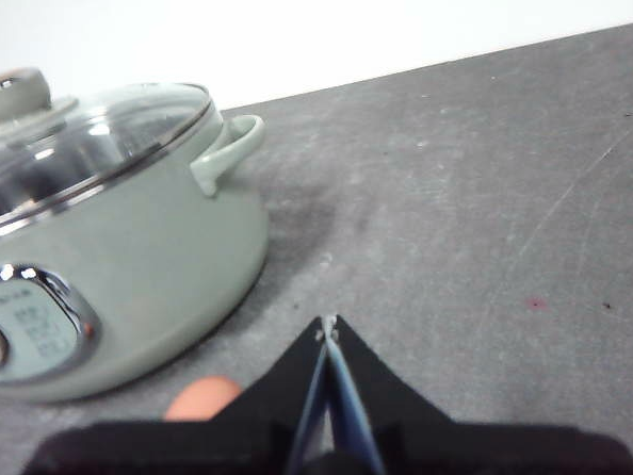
The camera sees point [412, 37] at a depth of 72.8 cm.
The segment joining point [412, 37] and point [214, 41] has a length of 32.7 cm.
From where the picture was taken, point [214, 41] is about 80.8 cm away.
From the lens, point [415, 172] is about 47.2 cm away.
From the viewpoint of this photo, point [107, 2] is 80.8 cm away.
Point [398, 255] lies at roughly 36.8 cm from the camera.
